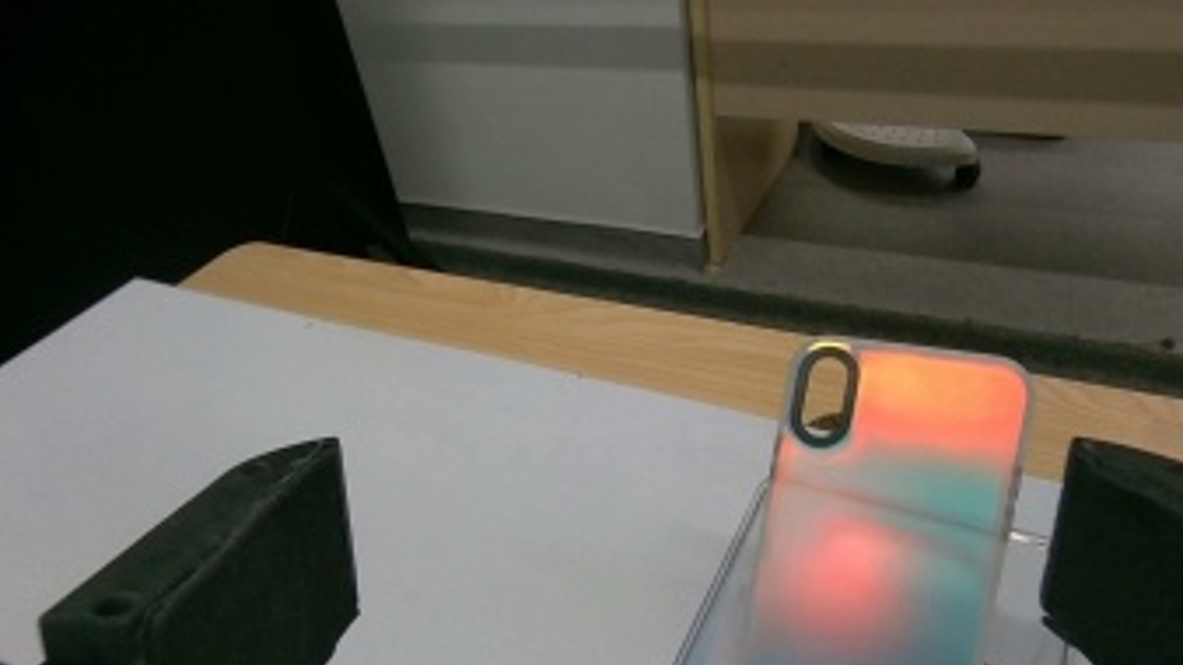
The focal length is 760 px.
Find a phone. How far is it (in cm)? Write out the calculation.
Location: (894, 477)
Edge pixels: (759, 557), (990, 599)
Apparent size = sqrt((990 - 759)^2 + (599 - 557)^2) = 235 px
True size: about 7.0 cm
Depth = focal length * true size / apparent size = 760 * 7.0 / 235 = 22.6 cm
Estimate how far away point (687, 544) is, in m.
0.34
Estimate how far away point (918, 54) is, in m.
1.19
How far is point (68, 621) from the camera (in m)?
0.06
